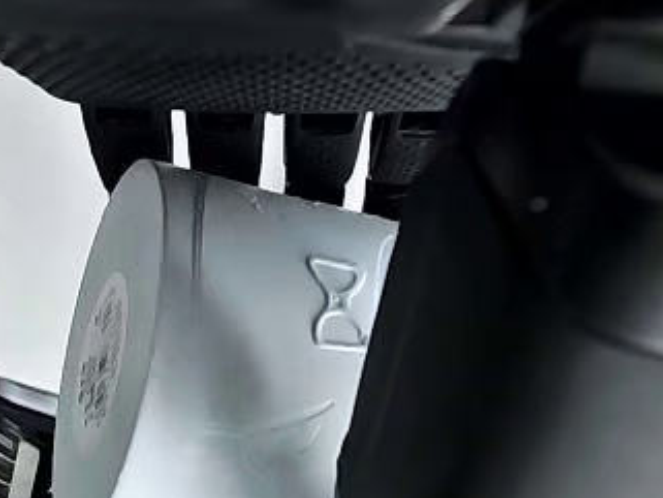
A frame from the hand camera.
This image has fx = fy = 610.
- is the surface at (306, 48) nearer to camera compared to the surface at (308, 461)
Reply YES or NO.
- YES
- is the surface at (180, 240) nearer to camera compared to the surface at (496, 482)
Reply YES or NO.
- NO
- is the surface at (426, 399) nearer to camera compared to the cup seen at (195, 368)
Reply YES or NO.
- YES
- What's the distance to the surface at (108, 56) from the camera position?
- 0.073 m
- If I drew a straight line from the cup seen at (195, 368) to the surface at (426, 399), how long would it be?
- 0.044 m
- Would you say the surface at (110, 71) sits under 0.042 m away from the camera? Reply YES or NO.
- NO
